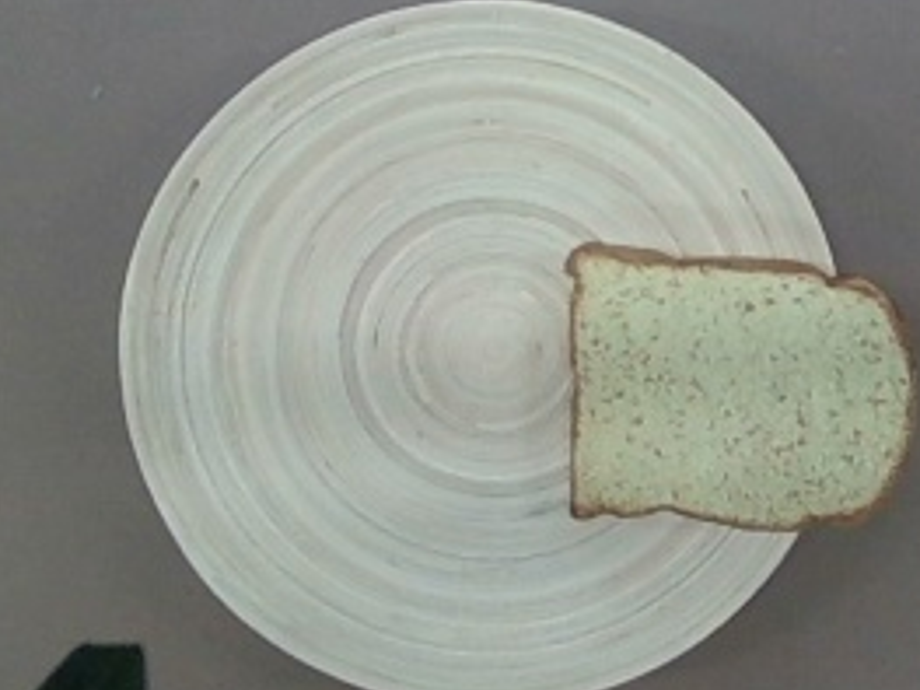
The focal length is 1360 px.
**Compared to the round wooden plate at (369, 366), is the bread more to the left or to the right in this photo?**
right

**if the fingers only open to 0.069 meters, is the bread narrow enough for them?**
nope

